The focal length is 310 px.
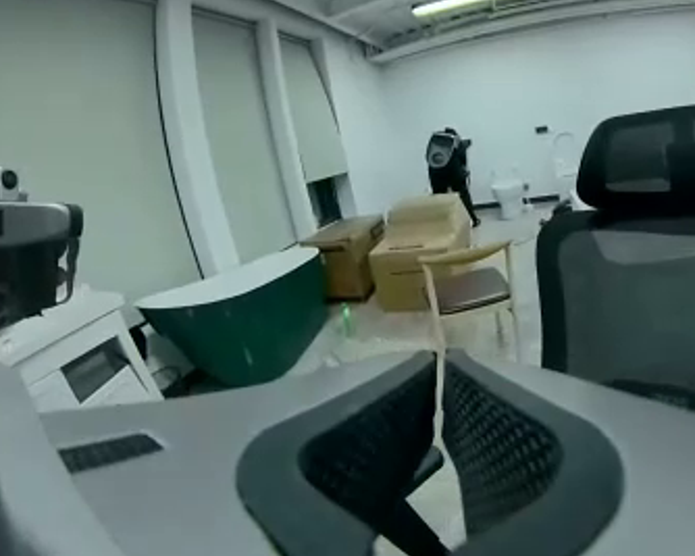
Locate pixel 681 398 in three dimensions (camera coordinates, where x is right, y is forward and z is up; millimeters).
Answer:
(461, 302, -221)

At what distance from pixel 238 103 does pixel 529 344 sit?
2.832 m

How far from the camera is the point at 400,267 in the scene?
83.59 inches

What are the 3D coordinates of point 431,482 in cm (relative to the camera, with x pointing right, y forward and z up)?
(25.6, 107.7, -75.3)

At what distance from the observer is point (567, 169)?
3054 mm

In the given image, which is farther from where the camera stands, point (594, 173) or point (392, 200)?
point (392, 200)

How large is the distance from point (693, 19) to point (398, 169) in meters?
4.752

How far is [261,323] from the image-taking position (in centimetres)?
176.3

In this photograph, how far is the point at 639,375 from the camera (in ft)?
1.177

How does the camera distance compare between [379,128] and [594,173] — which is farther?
[379,128]

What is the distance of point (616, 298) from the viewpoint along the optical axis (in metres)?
0.392

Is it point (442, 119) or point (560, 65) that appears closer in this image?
point (560, 65)

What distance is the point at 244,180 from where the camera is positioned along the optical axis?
2.628m

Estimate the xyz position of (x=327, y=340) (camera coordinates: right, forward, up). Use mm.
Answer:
(-139, 2248, -423)

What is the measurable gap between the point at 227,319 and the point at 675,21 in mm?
5409

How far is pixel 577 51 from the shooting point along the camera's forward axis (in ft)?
8.141

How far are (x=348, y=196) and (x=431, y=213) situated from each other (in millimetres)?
1578

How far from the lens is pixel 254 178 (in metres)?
2.722

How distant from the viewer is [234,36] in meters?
2.321

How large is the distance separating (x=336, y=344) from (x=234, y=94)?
7.054ft

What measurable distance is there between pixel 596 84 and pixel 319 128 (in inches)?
137.13
